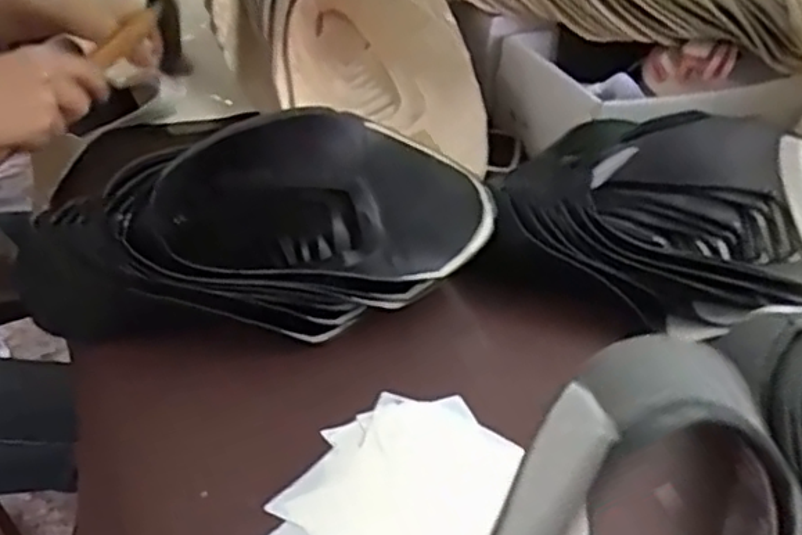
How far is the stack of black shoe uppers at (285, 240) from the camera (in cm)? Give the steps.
Edges: (31, 228), (495, 228)
Actual size ≈ 33.7 cm
Size in the image = 495 − 31 = 464 px
Focal length ≈ 810 px
Depth = focal length × actual size ÷ size in the image = 810 × 33.7 ÷ 464 = 58.8 cm
